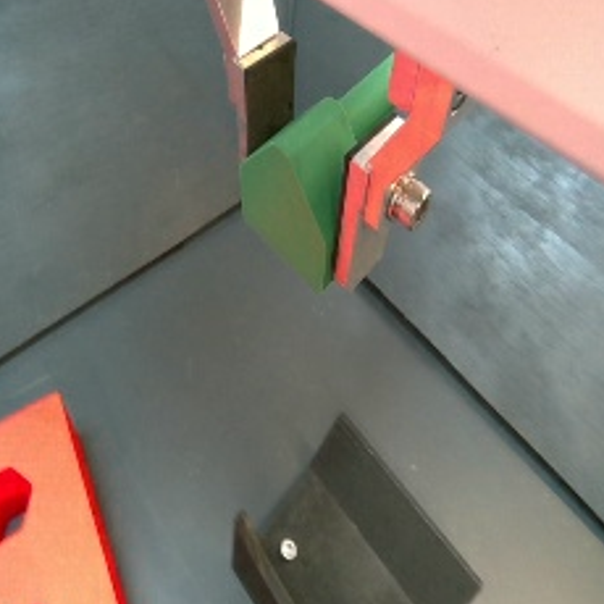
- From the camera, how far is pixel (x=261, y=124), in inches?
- roughly 5.4 in
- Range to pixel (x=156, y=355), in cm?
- roughly 34.4 cm
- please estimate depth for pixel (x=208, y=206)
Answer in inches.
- roughly 16.4 in
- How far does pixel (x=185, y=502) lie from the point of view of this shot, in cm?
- roughly 29.1 cm
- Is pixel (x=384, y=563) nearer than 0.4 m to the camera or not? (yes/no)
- yes
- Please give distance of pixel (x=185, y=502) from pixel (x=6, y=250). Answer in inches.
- roughly 8.0 in
